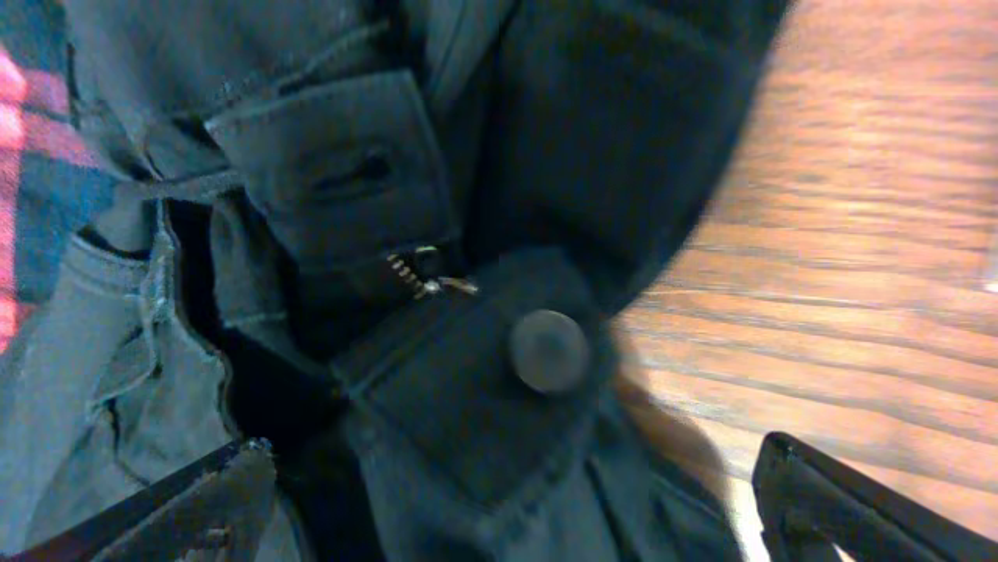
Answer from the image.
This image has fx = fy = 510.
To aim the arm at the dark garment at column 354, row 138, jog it 3 cm to the left and 5 cm up.
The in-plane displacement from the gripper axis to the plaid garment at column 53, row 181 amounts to 14 cm to the left and 3 cm up.
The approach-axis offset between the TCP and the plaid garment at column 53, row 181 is 9 cm.
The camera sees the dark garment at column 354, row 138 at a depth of 11 cm.
